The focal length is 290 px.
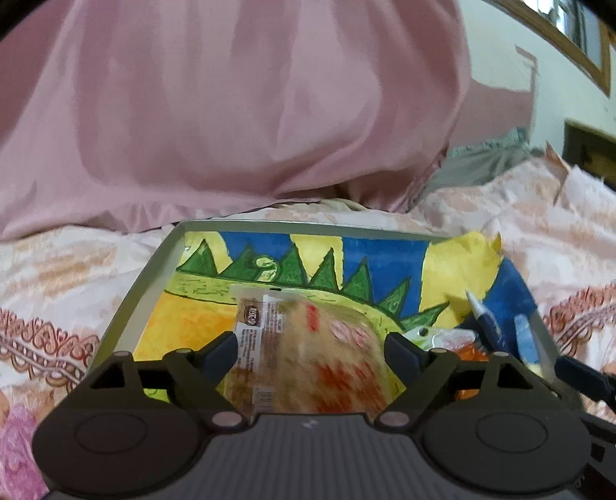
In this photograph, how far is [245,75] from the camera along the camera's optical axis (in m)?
0.329

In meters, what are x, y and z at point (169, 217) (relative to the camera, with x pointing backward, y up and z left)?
(-0.373, 0.072, 0.206)

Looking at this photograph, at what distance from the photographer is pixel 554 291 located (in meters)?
0.226

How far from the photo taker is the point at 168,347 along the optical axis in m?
0.198

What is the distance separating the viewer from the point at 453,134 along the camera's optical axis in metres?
0.542

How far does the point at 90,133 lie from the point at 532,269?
0.647 meters

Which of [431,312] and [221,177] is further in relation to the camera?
[221,177]

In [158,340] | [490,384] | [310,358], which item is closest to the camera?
[490,384]

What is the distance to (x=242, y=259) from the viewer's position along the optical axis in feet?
0.952

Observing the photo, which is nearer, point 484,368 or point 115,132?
point 484,368

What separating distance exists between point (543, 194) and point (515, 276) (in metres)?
0.244

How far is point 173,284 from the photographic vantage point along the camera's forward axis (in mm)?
252

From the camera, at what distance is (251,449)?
0.049m

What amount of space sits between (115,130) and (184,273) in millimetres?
290

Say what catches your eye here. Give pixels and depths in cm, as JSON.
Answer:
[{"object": "tray", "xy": [127, 307], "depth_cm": 19.1}, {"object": "blurred bun pack", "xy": [308, 357], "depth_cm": 16.5}]

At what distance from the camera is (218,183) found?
425 mm

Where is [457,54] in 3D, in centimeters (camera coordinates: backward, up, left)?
(-24.2, 26.0, -17.8)

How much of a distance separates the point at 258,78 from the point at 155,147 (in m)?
0.187
